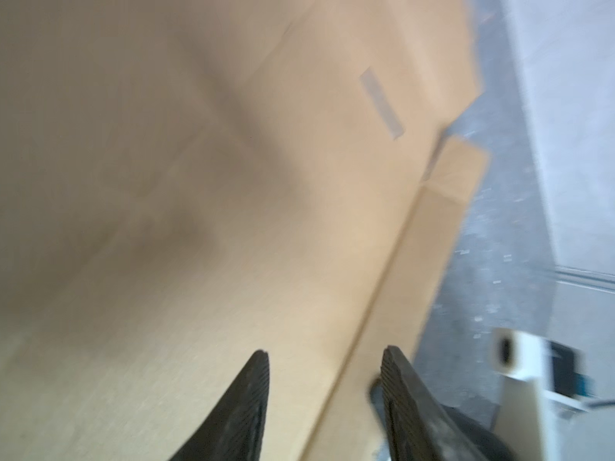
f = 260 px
Q: which one is more distant the surface at x=46, y=360 or the surface at x=582, y=116
A: surface at x=582, y=116
Q: Quick one: depth of the surface at x=208, y=315 in inches? Round it. Just the number.
A: 5
Q: Distance from the surface at x=46, y=360 to the surface at x=582, y=116 in inches? Round it. Just the number.
A: 26
